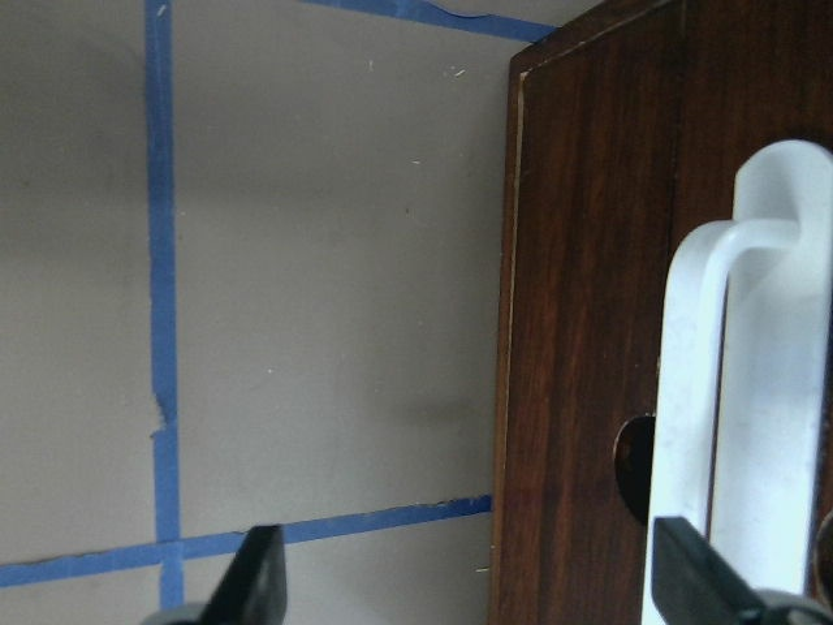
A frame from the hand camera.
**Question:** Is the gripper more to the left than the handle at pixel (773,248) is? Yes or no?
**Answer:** Yes.

